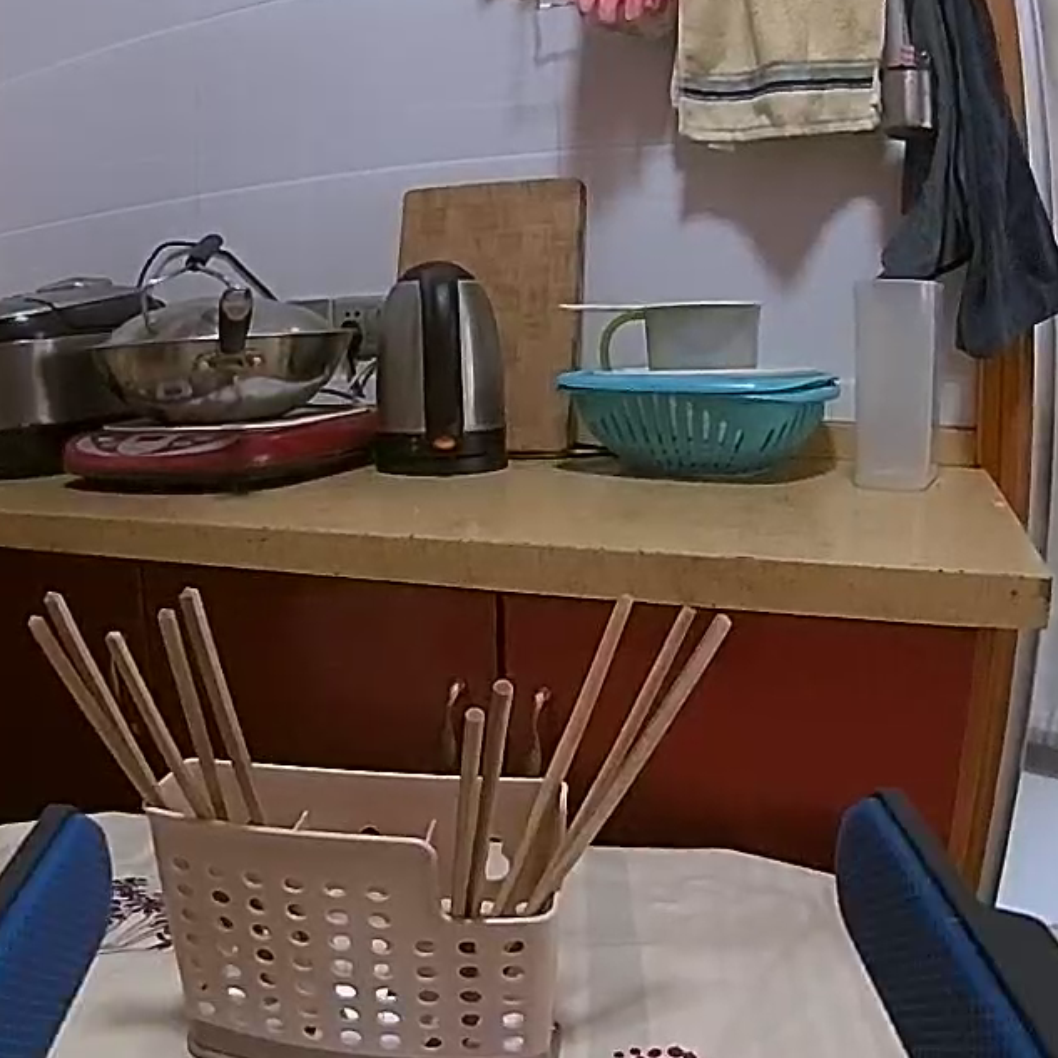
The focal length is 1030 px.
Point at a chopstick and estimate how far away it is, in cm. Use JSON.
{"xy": [612, 786], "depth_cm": 42.8}
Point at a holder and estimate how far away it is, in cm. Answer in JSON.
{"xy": [325, 951], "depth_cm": 42.1}
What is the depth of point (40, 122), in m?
1.578
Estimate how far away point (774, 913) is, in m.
0.591
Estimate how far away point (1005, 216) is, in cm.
96.6
